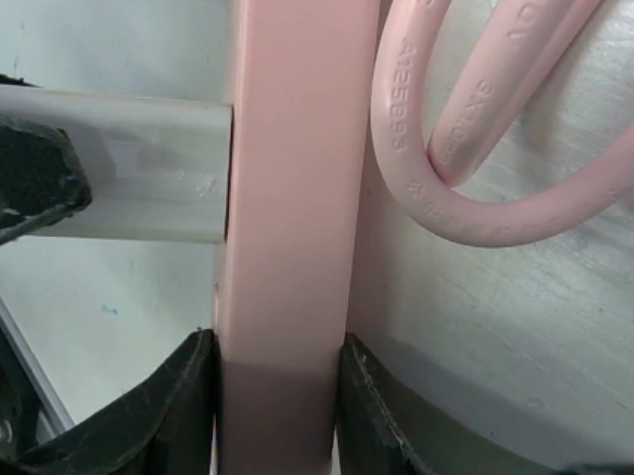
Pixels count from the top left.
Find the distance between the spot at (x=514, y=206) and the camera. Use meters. 0.093m
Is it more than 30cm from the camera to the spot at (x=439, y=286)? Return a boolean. False
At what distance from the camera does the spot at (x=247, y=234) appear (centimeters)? 11.6cm
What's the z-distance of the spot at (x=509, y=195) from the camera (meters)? 0.122m
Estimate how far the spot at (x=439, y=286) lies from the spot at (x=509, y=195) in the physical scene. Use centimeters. 2.6cm
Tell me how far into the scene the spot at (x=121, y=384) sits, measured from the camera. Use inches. 9.9in
